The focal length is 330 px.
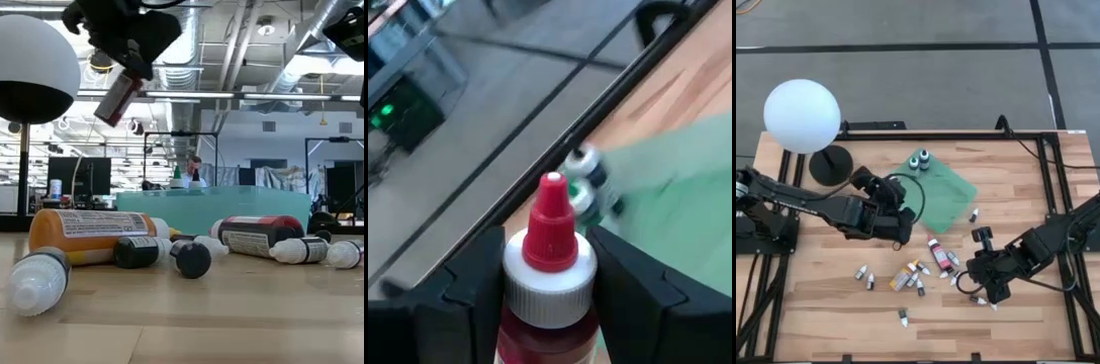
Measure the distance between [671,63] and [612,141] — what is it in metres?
0.150

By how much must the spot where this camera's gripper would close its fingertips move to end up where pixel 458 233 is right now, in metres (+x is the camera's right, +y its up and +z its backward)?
(-0.516, -0.273, -1.691)

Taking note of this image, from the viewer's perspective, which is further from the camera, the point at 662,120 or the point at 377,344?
the point at 662,120

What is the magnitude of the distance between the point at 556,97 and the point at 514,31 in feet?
4.336

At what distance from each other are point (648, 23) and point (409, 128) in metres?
2.410

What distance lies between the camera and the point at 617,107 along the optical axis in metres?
0.485

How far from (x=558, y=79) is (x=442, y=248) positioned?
1311 millimetres

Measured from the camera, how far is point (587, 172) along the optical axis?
0.318 meters

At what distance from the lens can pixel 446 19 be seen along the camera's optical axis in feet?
13.820

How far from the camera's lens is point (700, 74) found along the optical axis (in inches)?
17.63

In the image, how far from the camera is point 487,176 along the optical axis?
1.970 metres

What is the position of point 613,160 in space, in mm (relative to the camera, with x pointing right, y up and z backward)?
(68, 24, -366)

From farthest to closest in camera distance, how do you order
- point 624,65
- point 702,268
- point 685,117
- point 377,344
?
point 624,65
point 685,117
point 702,268
point 377,344

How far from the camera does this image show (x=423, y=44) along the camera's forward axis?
268.3 cm

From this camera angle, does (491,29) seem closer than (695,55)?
No

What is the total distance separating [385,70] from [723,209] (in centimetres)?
275.7

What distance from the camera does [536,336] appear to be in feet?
0.291

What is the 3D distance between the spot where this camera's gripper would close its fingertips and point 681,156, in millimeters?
294

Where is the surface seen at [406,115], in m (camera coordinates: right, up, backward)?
(-1.150, 0.528, -2.514)

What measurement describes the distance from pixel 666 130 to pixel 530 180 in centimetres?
18.6

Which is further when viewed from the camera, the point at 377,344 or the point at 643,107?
the point at 643,107

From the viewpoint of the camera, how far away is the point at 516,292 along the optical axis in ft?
0.280

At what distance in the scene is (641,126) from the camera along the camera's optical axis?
0.442 metres

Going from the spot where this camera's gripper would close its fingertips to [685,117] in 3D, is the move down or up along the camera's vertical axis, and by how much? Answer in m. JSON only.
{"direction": "up", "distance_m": 0.098}

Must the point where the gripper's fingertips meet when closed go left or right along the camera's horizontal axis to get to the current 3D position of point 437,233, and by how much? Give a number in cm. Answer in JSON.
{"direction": "left", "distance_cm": 67.3}

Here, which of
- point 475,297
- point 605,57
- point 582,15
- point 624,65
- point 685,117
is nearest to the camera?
point 475,297

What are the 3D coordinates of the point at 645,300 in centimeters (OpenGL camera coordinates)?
(1.9, -2.4, -6.7)
